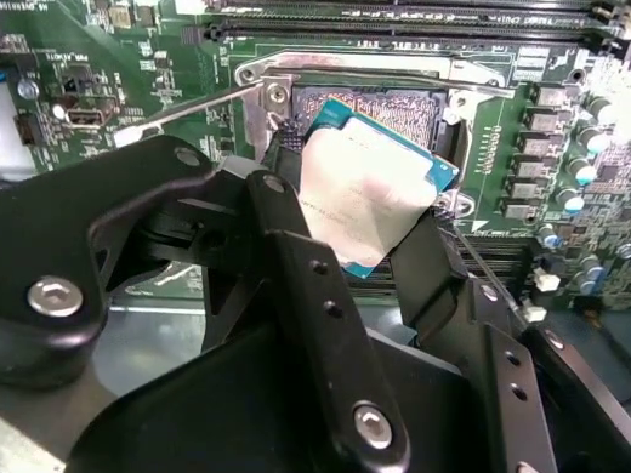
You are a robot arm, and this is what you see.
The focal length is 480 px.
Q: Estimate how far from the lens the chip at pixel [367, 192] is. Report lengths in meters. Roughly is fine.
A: 0.15 m
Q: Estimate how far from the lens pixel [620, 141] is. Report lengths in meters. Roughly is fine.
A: 0.19 m
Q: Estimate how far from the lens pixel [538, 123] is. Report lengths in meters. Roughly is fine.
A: 0.18 m
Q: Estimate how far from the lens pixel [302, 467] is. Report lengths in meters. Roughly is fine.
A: 0.06 m
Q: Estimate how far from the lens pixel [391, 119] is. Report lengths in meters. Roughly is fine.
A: 0.19 m
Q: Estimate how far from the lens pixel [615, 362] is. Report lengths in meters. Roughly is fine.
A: 0.22 m
